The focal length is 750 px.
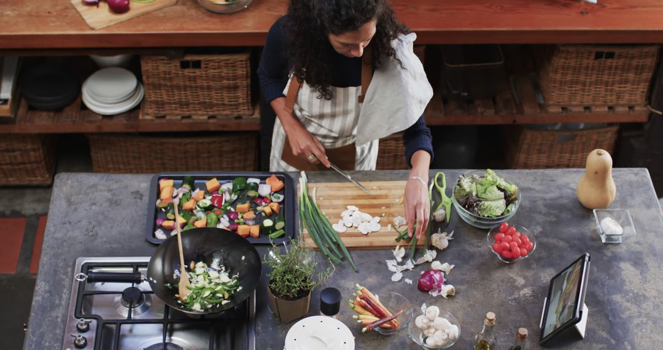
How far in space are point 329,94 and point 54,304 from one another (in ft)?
3.84

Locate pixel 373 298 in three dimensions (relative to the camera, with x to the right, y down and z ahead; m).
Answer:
(0.14, 0.40, 2.41)

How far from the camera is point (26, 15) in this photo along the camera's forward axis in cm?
351

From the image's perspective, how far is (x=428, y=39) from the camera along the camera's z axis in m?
3.51

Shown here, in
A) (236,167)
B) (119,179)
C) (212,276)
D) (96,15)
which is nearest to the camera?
(212,276)

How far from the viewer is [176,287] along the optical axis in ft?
7.76

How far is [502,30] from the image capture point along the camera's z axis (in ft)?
11.6

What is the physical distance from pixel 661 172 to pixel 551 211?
1.66 metres

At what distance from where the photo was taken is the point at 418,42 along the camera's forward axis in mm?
3541

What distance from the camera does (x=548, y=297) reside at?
2475mm

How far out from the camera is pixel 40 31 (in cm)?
343

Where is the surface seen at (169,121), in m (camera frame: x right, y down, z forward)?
(-0.83, -0.27, 3.83)

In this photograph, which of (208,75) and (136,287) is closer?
(136,287)

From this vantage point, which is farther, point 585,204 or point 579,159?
point 579,159

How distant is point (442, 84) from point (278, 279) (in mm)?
1920

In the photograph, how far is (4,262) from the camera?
3.88m

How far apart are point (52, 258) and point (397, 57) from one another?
53.5 inches

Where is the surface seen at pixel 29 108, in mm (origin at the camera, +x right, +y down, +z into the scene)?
(-1560, -341, 3871)

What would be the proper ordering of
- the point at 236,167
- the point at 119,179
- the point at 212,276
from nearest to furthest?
the point at 212,276, the point at 119,179, the point at 236,167

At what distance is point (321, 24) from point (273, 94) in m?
0.56

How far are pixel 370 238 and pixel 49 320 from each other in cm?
109

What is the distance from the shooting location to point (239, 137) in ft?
13.3

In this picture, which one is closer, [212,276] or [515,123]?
[212,276]
